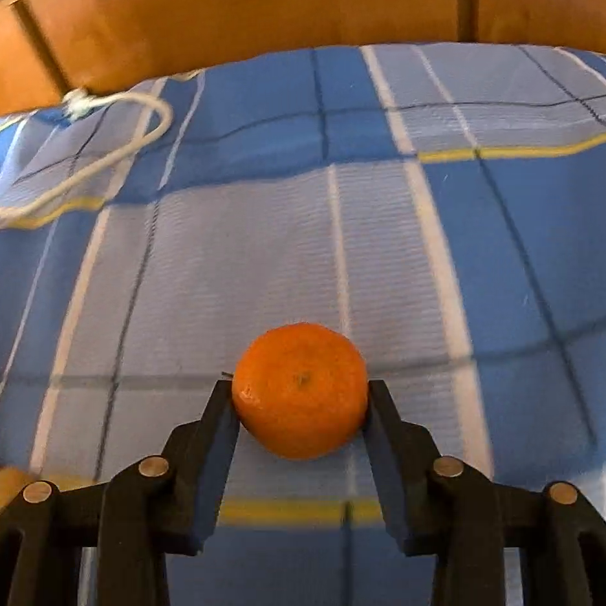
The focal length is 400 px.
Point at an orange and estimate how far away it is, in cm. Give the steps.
Position in the image: (299, 383)
Edge pixels: (232, 390), (367, 390)
Apparent size = 367 − 232 = 135 px
True size ≈ 3.7 cm
Depth = focal length × true size ÷ apparent size = 400 × 3.7 ÷ 135 = 11.0 cm
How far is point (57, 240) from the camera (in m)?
0.206
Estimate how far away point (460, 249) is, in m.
0.152
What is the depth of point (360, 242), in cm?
16.4
